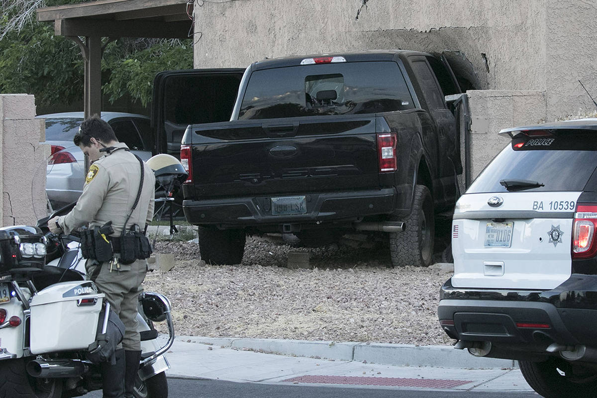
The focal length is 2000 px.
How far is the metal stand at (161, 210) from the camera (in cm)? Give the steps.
Edge pixels: (166, 196), (171, 235)
True size ≈ 35.7 cm
Apparent size = √((171 − 166)² + (235 − 196)²) = 39 px
Depth = focal length × true size / apparent size = 2000 × 35.7 / 39 = 1830.8 cm
